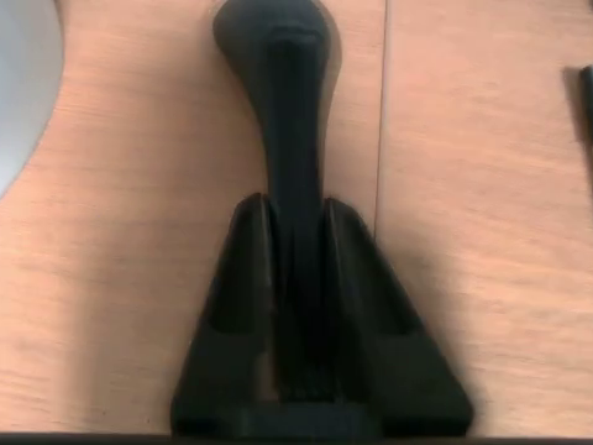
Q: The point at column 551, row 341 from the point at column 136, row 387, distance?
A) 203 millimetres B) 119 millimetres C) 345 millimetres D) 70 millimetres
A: B
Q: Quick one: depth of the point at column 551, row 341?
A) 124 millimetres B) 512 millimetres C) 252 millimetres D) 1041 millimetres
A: A
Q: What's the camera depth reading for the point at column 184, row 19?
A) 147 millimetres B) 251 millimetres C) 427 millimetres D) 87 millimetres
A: A
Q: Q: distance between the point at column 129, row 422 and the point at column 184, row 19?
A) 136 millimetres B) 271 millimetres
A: A
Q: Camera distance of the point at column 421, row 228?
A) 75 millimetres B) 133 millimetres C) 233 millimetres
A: B
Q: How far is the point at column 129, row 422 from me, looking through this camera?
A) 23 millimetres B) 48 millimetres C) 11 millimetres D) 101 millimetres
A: D
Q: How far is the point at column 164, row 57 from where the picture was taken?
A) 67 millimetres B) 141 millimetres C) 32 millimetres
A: B
